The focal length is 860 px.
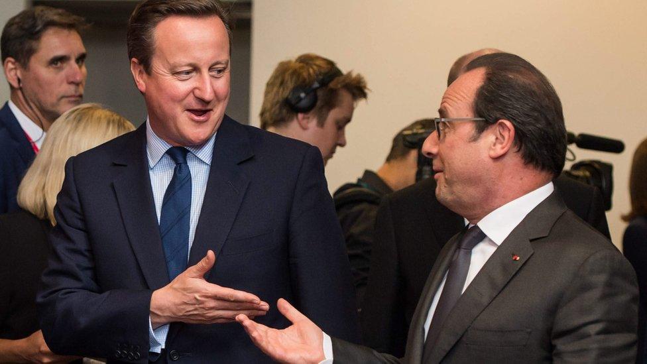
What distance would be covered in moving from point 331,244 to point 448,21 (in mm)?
2903

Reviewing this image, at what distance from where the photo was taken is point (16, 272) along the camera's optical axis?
7.70 feet

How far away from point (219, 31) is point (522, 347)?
930mm

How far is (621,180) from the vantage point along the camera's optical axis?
14.3 ft

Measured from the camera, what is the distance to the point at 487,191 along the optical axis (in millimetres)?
1726

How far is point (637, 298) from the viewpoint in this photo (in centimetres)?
154

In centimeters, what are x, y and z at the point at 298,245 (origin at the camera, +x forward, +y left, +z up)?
(187, 5, -14)

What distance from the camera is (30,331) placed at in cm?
241

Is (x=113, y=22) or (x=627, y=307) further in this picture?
(x=113, y=22)

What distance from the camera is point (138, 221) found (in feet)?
6.20

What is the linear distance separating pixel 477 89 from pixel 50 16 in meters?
2.18

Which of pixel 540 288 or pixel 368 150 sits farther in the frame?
pixel 368 150

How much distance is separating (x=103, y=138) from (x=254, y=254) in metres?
0.92

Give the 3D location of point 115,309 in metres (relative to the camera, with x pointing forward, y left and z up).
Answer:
(1.81, 0.44, -0.27)

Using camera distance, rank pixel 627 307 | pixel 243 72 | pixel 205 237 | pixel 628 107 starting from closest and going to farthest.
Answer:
pixel 627 307
pixel 205 237
pixel 628 107
pixel 243 72

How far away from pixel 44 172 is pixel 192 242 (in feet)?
2.67

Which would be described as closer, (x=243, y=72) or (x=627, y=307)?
(x=627, y=307)

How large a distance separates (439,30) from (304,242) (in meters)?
2.95

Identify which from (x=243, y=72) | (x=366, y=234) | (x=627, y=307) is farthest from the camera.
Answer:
(x=243, y=72)

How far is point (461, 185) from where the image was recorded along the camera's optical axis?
1.75 meters

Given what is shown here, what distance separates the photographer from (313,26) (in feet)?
15.6

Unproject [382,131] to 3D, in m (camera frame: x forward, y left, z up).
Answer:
(4.67, -0.32, 0.27)

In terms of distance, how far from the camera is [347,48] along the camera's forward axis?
185 inches
